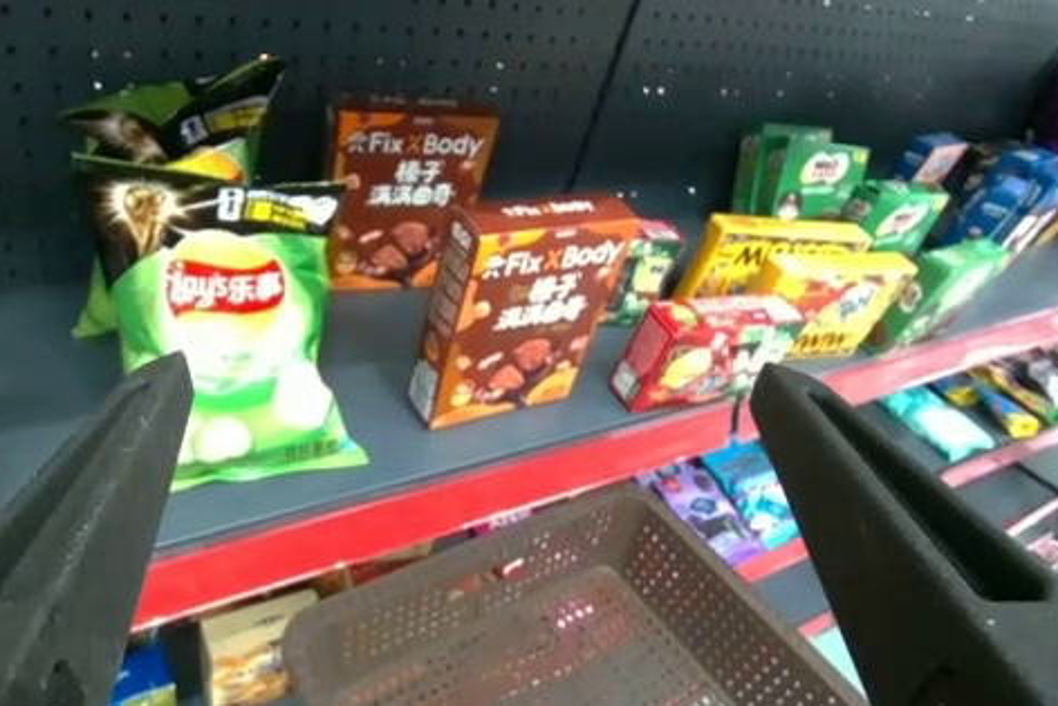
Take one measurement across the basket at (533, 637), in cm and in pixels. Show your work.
True size ≈ 39.1 cm
Endpoints: (288, 635), (803, 640)
Size in the image = √((803 − 288)² + (640 − 635)²) = 515 px
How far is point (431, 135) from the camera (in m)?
0.601
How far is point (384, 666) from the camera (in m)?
0.574
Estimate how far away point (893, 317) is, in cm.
76.1
